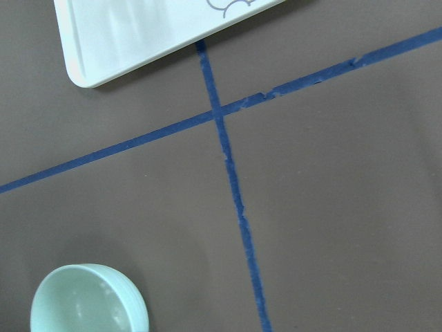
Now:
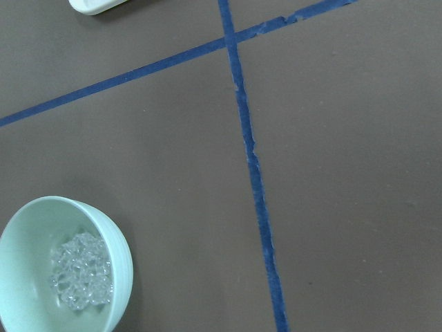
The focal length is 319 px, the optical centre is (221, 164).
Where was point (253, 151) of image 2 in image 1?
[242, 214]
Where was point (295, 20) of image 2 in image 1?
[273, 96]
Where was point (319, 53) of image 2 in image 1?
[294, 128]
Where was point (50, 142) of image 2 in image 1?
[64, 201]
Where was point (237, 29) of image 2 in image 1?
[222, 103]
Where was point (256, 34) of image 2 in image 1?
[240, 109]
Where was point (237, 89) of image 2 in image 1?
[226, 158]
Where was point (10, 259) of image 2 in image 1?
[42, 314]
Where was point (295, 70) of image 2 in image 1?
[275, 142]
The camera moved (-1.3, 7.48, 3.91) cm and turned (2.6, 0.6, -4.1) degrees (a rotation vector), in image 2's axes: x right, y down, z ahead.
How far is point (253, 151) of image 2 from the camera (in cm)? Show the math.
Same point in image 1: (242, 214)
Lens distortion: small
Corrected for the turn = (242, 214) rotated by (-2.6, -0.6, 4.1) degrees = (235, 230)
Disparity in y = 230 − 151 = 79 px
Pixels from centre = 230 − 164 = 66 px
Depth = (focal length × move down − pixels from centre × move ahead) / disparity = (319 × 7.48 − 66 × 3.91) / 79 = (2386.12 − 258.06) / 79 = 2128.06 / 79 = 26.9 cm
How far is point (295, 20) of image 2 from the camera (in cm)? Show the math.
Same point in image 1: (273, 96)
Lens distortion: small
Corrected for the turn = (273, 96) rotated by (-2.6, -0.6, 4.1) degrees = (273, 115)
Disparity in y = 115 − 20 = 95 px
Pixels from centre = 115 − 164 = -49 px
Depth = (focal length × move down − pixels from centre × move ahead) / disparity = (319 × 7.48 − (-49) × 3.91) / 95 = (2386.12 − (-191.59)) / 95 = 2577.71 / 95 = 27.1 cm
